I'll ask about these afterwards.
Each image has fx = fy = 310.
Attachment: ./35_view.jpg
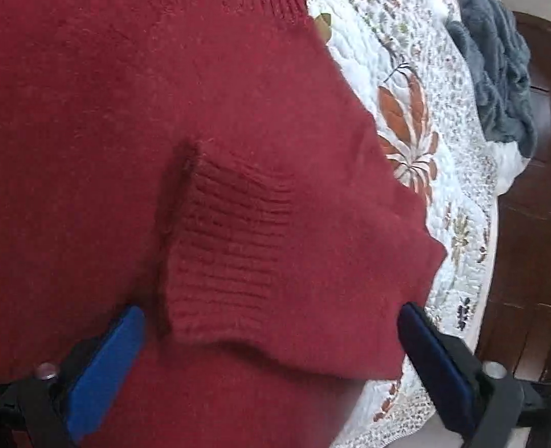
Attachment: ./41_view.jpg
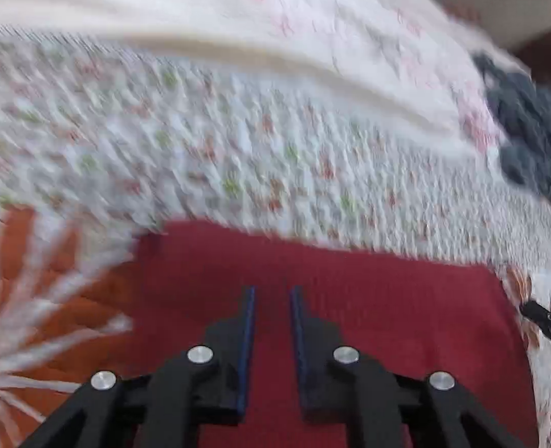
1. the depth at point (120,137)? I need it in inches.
7.3
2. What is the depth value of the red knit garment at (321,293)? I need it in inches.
8.6
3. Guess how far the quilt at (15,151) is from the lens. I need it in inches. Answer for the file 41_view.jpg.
5.5
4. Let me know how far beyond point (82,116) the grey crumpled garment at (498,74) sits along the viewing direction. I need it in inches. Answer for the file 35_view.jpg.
20.3
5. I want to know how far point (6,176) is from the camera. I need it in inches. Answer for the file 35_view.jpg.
2.6
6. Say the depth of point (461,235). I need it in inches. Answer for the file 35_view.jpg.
23.9
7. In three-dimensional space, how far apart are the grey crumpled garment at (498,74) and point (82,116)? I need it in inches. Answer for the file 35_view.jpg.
35.4
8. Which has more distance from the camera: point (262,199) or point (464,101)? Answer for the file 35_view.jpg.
point (464,101)
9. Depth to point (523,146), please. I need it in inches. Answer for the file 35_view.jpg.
31.4
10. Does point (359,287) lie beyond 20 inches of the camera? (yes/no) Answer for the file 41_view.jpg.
no
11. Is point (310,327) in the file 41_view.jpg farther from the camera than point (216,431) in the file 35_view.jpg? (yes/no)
no
